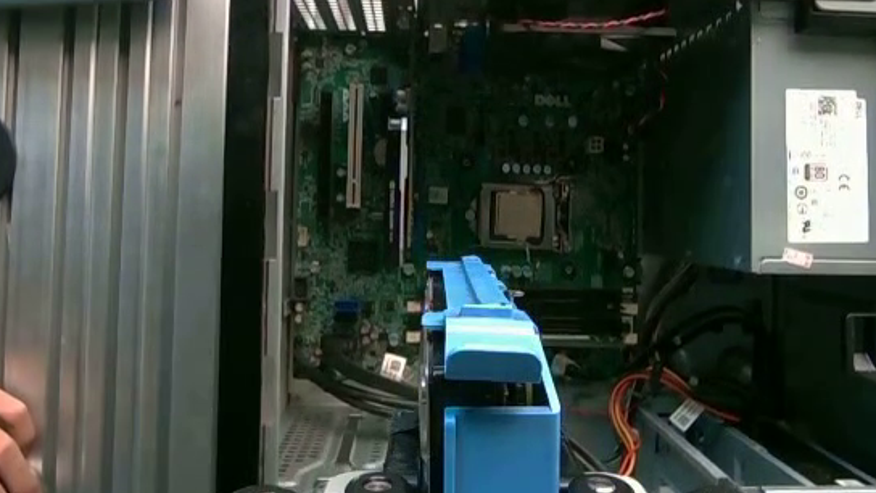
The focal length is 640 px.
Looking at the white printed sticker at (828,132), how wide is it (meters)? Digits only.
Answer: 0.041
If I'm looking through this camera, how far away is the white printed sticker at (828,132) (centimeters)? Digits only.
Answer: 32.0
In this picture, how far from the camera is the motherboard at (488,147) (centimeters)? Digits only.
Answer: 45.3
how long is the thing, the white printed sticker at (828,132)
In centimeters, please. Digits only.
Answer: 7.7
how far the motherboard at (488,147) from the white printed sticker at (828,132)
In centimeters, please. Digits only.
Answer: 21.0
